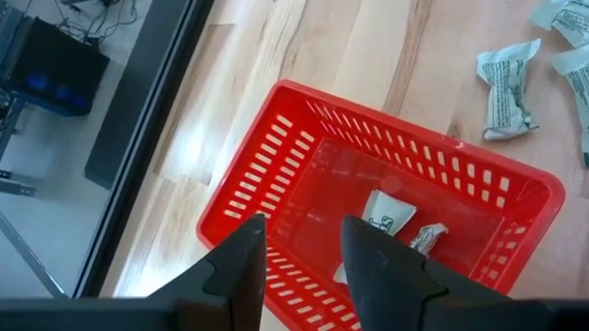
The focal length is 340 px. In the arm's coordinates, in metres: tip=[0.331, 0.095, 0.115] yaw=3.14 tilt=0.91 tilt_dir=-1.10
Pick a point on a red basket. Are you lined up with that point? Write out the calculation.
Red basket: at (282, 158)
Where the gripper would land if it went straight down: (388, 269)
Error right in the image ≈ -0.054 m
Error up in the image ≈ 0.074 m
Image right, in the arm's axes = (cos(yaw), sin(yaw)) = (cos(3.14), sin(3.14)) = (-1.000, 0.002)
Image up, in the arm's axes = (-sin(yaw), cos(yaw)) = (-0.002, -1.000)
Move = error right · image right + error up · image up = -0.054 · (-1.000, 0.002) + 0.074 · (-0.002, -1.000) = (0.054, -0.074) m
Target = tip + move = (0.331, 0.095) + (0.054, -0.074) = (0.385, 0.021) m
Distance to move = √(0.054² + (-0.074)²) = 0.092 m
Lined up (within 0.02 m)? 0.092 ≥ 0.02, so no
